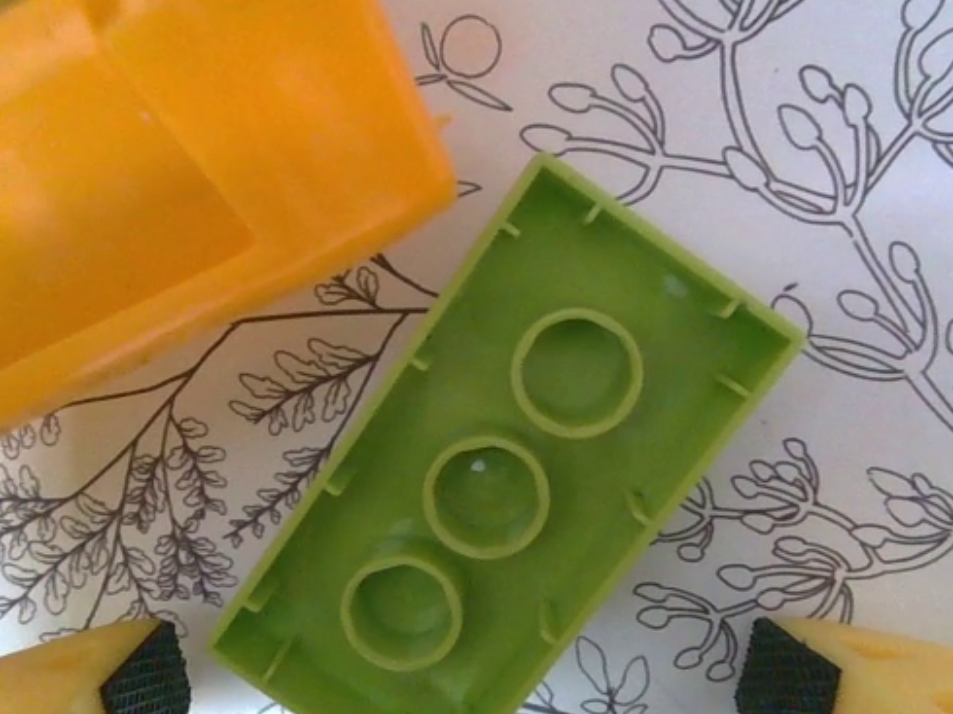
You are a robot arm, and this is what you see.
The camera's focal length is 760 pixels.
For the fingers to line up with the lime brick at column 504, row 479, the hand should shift 0.3 cm to the right.
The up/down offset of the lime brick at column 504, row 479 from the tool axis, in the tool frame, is 2.6 cm up.
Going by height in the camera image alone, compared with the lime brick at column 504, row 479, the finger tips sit lower.
